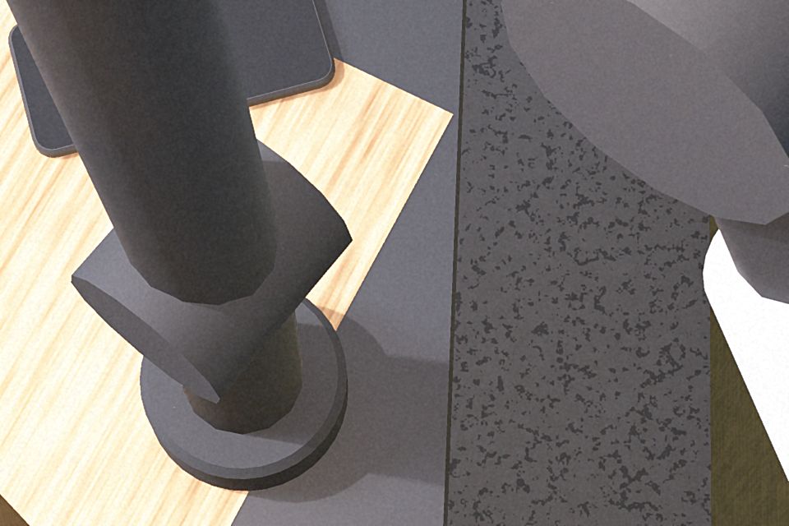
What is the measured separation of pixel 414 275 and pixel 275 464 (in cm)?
12.3

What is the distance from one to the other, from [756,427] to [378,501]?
56.2cm

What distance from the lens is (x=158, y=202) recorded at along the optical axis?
0.596 meters

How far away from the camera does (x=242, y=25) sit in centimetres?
96.4

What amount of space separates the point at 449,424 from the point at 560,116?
812mm

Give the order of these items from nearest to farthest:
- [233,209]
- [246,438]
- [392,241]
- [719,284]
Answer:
1. [719,284]
2. [233,209]
3. [246,438]
4. [392,241]

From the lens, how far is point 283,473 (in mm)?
878

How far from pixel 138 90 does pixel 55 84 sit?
0.027 m

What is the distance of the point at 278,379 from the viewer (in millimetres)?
814

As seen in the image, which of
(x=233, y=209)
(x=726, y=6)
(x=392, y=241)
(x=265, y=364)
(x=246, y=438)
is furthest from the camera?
(x=392, y=241)

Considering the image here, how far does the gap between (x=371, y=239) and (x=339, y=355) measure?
3.00 inches

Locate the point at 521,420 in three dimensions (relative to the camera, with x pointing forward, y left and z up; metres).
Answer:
(1.604, -0.105, -0.130)

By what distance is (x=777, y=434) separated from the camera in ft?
1.472

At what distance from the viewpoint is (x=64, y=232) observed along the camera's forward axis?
36.93 inches

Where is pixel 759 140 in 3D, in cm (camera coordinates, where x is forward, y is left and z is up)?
(36.6, -6.9, 2.3)

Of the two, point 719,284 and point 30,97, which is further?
point 30,97

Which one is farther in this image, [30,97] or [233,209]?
[30,97]

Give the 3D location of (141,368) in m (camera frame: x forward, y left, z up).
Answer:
(0.884, 0.115, -0.048)

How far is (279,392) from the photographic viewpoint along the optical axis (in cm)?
83.3

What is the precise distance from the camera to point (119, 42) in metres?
0.493

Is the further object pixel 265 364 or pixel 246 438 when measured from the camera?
pixel 246 438

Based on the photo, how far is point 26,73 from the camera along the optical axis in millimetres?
955

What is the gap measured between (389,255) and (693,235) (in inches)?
30.07
